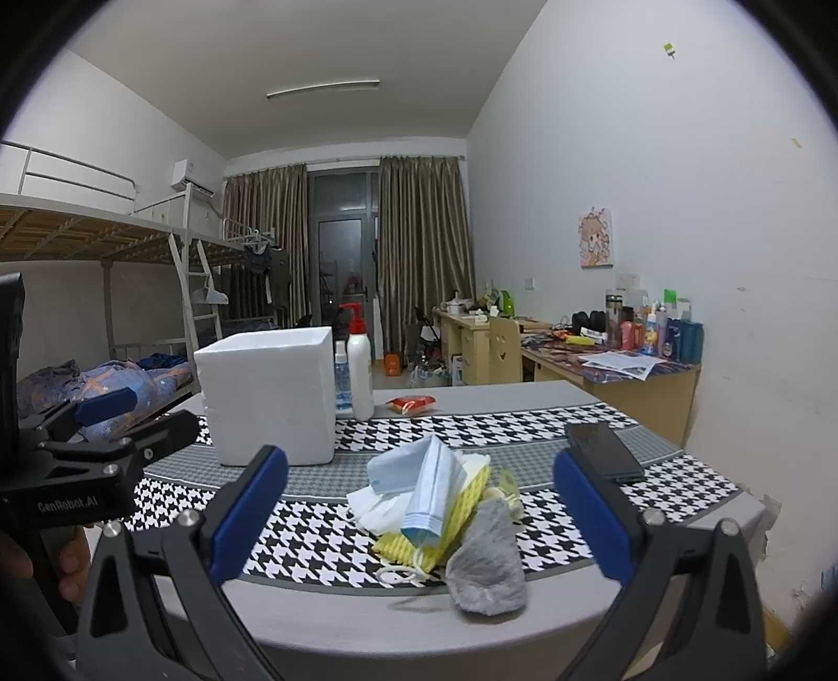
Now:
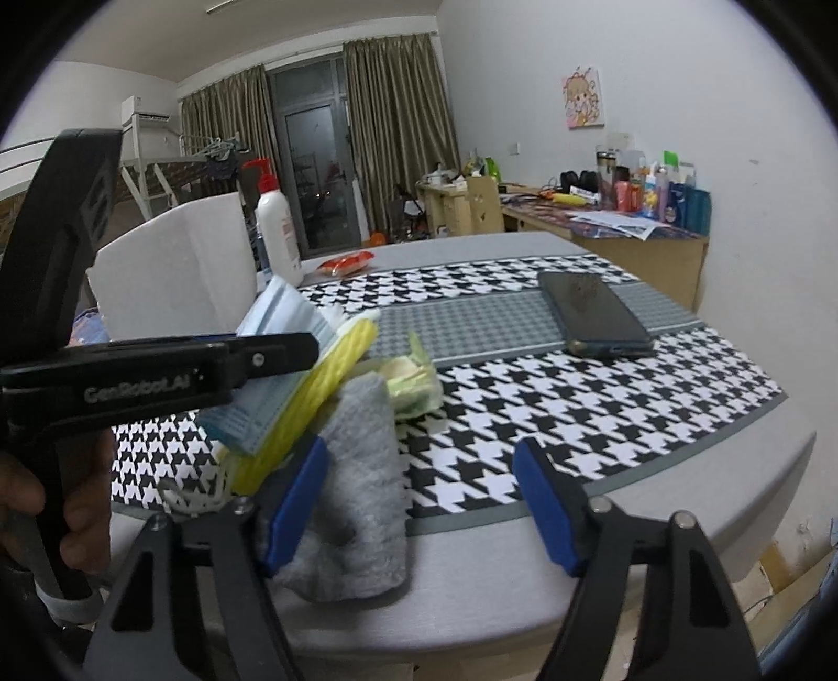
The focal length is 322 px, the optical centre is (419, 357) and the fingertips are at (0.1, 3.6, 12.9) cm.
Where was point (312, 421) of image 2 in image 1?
[464, 524]
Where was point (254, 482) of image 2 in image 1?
[434, 561]
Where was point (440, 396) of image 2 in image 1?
[522, 512]
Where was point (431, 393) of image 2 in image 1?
[519, 510]
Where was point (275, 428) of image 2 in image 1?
[446, 528]
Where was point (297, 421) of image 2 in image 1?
[458, 524]
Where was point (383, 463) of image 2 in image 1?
[513, 543]
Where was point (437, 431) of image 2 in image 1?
[519, 531]
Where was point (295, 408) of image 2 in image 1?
[455, 517]
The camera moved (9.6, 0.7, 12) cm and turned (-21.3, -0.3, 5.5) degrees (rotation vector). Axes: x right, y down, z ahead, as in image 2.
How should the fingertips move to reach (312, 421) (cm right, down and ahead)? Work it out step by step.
In image 1: (464, 524)
Lens distortion: too large to triangulate
Depth ≈ 14.4 cm
Right of the camera ≈ -5.1 cm
Down from the camera ≈ 3.0 cm
From the fingertips = (right, down, depth) - fingertips = (-5.1, 3.0, 14.4) - (0.1, 3.6, 12.9) = (-5.2, -0.6, 1.5) cm
If I closed now, would that point be between the fingertips? no
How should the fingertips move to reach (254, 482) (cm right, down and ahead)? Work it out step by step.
In image 1: (434, 561)
Lens distortion: too large to triangulate
Depth ≈ 12.6 cm
Right of the camera ≈ -7.6 cm
Down from the camera ≈ 5.7 cm
From the fingertips = (right, down, depth) - fingertips = (-7.6, 5.7, 12.6) - (0.1, 3.6, 12.9) = (-7.7, 2.1, -0.3) cm
If I closed now, would that point be between the fingertips? no
